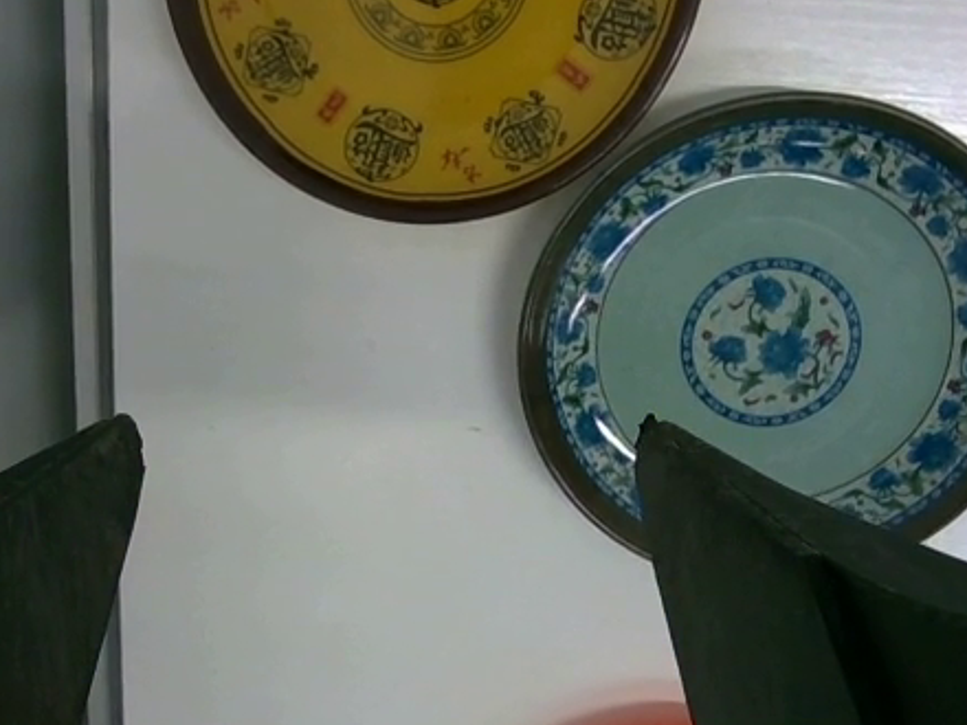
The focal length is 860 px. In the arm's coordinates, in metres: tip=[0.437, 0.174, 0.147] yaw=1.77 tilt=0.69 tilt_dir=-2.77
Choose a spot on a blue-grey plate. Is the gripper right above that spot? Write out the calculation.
Blue-grey plate: at (790, 321)
Where the gripper would land: (459, 311)
Error right in the picture ≈ 0.102 m
Error up in the picture ≈ -0.002 m
Picture right, in the arm's axes = (cos(yaw), sin(yaw)) = (cos(1.77), sin(1.77)) = (-0.198, 0.980)
Picture up, in the arm's axes = (-sin(yaw), cos(yaw)) = (-0.980, -0.198)
Move = error right * picture right + error up * picture up = 0.102 * (-0.198, 0.980) + (-0.002) * (-0.980, -0.198) = (-0.018, 0.100) m
New position = tip + move = (0.437, 0.174) + (-0.018, 0.100) = (0.419, 0.274) m
Distance to move = sqrt((-0.018)^2 + 0.100^2) = 0.102 m
Lined up (within 0.02 m)? 0.102 >= 0.02, so no
